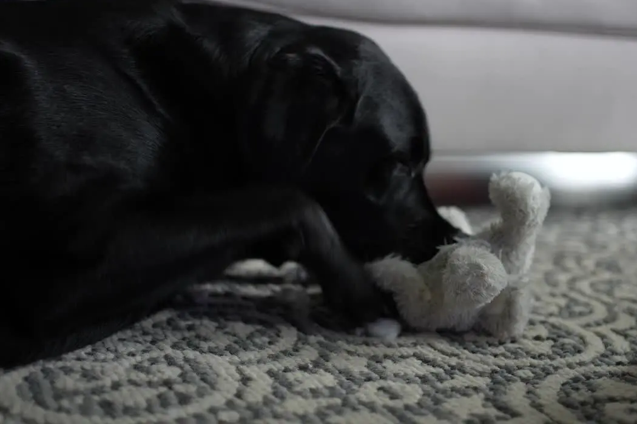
Need depth of the white plush toy from the camera.
Answer:
Around 35.4 inches.
